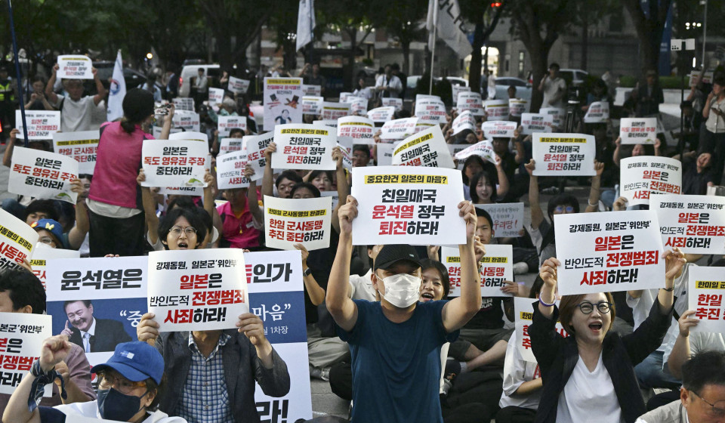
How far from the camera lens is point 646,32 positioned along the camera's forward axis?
21.7m

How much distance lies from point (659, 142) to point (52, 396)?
772cm

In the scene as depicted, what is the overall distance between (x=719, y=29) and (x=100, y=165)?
43.1 m

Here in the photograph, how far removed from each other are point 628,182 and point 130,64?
4870 cm

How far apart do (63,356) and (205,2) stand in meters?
26.7

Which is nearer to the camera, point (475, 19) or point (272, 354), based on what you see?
point (272, 354)

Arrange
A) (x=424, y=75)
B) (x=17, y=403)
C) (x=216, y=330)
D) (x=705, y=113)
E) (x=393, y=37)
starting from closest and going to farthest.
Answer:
(x=17, y=403), (x=216, y=330), (x=705, y=113), (x=424, y=75), (x=393, y=37)

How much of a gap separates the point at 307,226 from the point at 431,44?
405 inches

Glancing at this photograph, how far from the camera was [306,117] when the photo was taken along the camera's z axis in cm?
1576

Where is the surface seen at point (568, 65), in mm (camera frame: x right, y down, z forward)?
(12781, -9075, 58781)

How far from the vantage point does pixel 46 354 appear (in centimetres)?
356

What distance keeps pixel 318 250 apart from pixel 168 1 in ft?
79.0

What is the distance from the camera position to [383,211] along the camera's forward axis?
4.31 m

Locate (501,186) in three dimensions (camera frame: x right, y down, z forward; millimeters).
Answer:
(1407, -255, 9555)

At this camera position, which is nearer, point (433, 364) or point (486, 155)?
point (433, 364)

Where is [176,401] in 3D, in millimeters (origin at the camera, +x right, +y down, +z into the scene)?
(-821, 838, 4176)

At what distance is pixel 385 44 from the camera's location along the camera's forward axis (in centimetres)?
7544

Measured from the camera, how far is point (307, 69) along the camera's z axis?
20516mm

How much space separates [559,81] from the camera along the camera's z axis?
67.8 feet

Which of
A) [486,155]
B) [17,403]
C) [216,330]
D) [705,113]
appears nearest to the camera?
[17,403]

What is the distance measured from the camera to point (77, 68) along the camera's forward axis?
12969 mm

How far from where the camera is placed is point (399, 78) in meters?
26.8

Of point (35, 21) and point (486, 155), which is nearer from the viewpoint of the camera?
point (486, 155)
